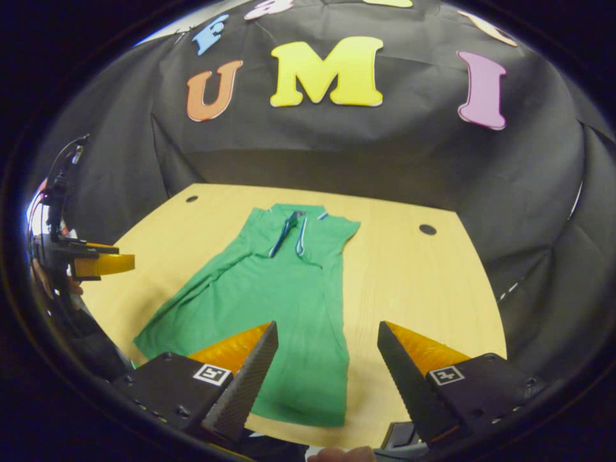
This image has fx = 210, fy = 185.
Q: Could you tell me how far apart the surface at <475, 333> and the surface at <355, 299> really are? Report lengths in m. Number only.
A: 0.261
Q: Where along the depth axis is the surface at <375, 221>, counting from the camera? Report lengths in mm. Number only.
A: 567
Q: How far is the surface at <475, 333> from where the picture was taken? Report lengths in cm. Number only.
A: 23.3
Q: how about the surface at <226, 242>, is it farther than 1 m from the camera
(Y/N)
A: N
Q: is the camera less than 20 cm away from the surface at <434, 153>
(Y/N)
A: N
